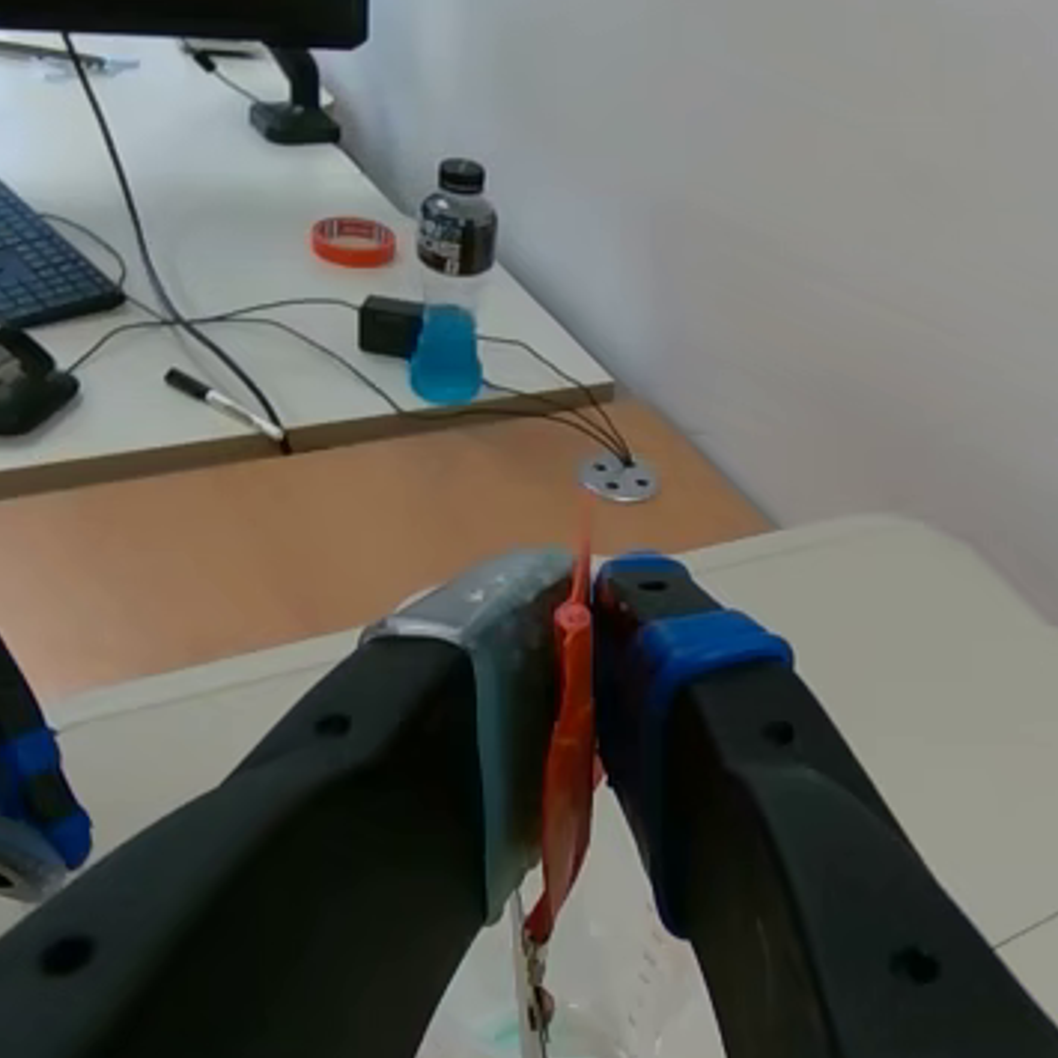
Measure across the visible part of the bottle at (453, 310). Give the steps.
Physical size ≈ 23.4 cm
Edges: (449, 404), (461, 160)
Size in the image = √((461 − 449)² + (404 − 160)²) = 244 px
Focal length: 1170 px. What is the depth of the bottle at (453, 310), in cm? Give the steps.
Depth = focal length × physical size ÷ size in the image = 1170 × 23.4 ÷ 244 = 112.2 cm
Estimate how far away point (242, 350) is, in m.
1.133
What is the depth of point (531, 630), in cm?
11.5
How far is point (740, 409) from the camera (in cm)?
110.4
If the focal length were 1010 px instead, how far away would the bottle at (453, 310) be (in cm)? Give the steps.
Depth = focal length × physical size ÷ size in the image = 1010 × 23.4 ÷ 244 = 96.9 cm
